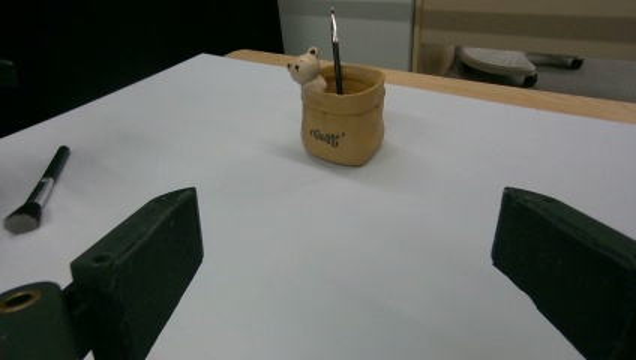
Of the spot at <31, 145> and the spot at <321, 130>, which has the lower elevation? The spot at <31, 145>.
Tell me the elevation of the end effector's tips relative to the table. 4.7 inches.
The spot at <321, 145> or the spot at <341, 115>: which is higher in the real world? The spot at <341, 115>.
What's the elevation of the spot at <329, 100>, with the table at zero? 2.8 inches.
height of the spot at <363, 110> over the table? 2.4 inches.
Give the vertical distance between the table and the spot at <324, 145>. 1.0 inches.
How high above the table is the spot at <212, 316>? 0.0 inches.
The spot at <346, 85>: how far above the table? 2.2 inches.
